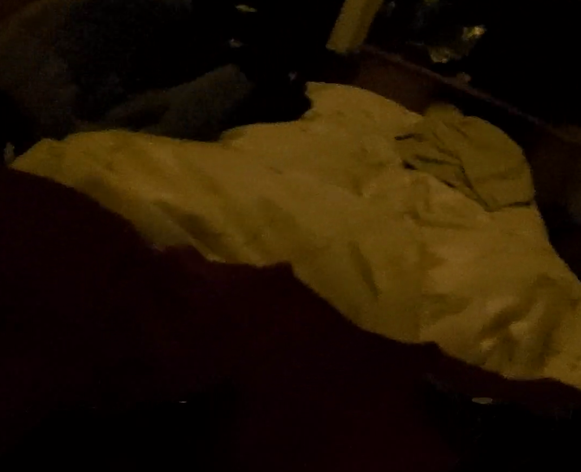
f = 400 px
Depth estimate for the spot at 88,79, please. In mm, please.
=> Around 434mm.
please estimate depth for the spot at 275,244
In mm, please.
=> It's 291mm away.
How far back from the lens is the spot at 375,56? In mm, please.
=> Roughly 1617mm.
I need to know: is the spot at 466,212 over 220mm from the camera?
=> yes
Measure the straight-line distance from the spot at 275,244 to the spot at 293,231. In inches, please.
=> 0.8in
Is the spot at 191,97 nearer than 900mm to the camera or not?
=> yes
